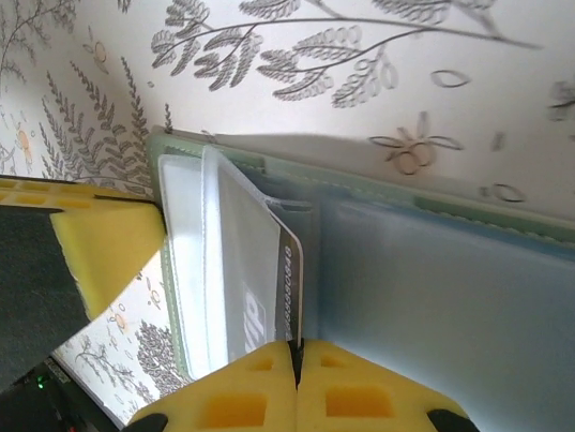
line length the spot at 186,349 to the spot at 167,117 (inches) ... 4.0
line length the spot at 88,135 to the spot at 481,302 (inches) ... 6.8
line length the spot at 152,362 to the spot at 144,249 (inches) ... 4.0
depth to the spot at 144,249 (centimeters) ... 14.4
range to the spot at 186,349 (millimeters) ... 185
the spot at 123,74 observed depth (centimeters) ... 15.0
